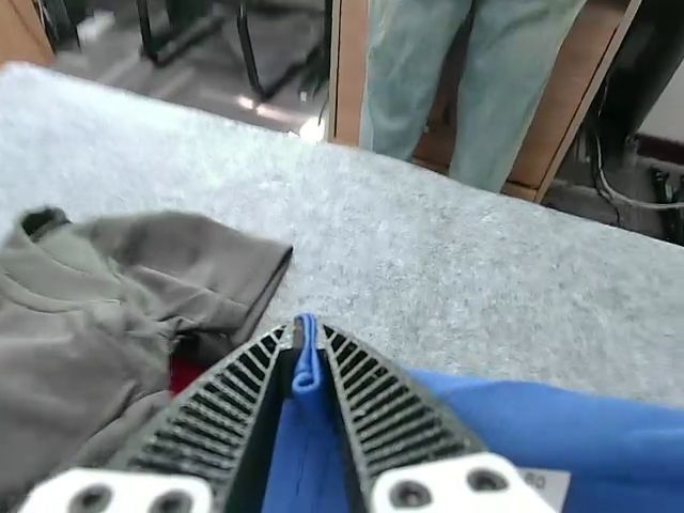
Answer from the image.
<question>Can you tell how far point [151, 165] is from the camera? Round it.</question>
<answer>36 centimetres.</answer>
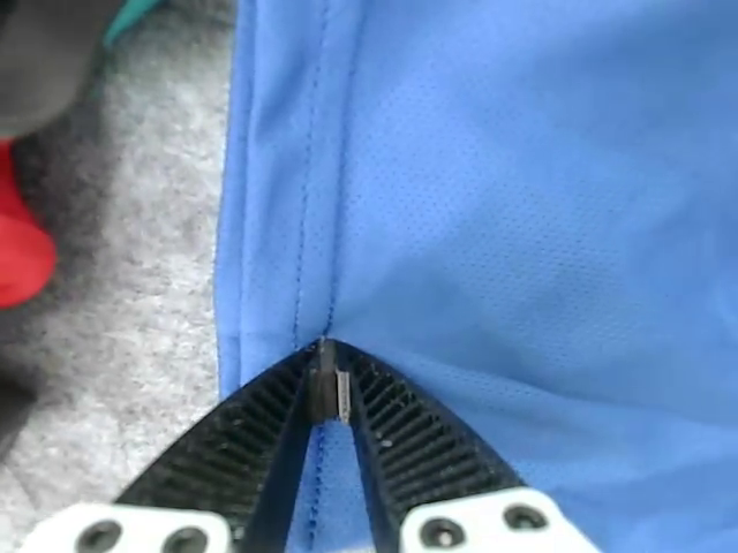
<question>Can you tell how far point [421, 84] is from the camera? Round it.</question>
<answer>10 centimetres.</answer>
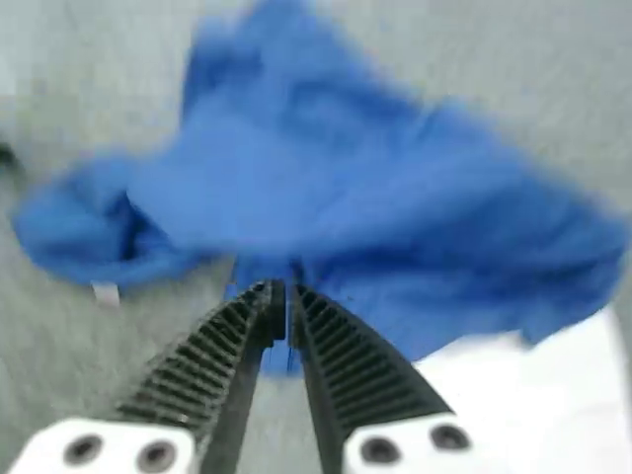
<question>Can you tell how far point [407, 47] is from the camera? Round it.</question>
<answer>27 centimetres.</answer>
